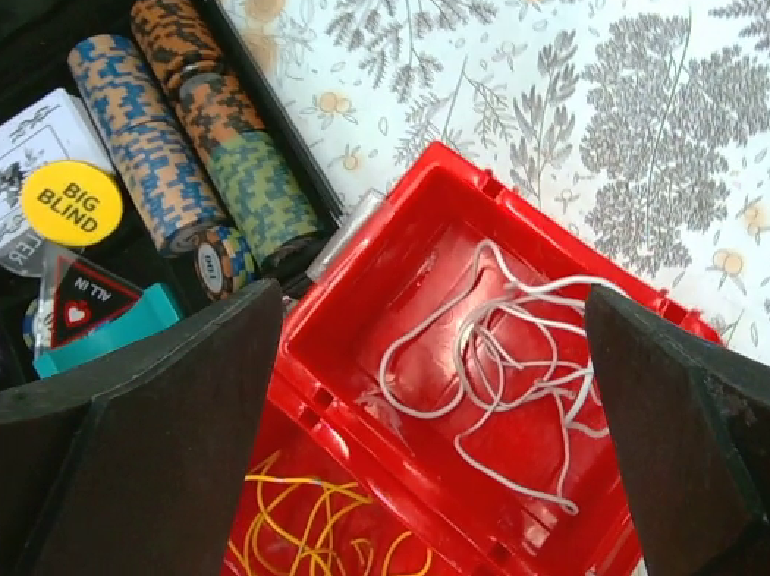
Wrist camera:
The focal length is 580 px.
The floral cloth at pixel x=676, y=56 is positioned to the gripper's right.
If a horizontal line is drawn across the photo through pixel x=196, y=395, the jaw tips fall above it.
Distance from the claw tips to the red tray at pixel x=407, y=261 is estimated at 14.4 centimeters.
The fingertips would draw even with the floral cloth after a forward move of 20.7 centimeters.
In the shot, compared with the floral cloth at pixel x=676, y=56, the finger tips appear lower.
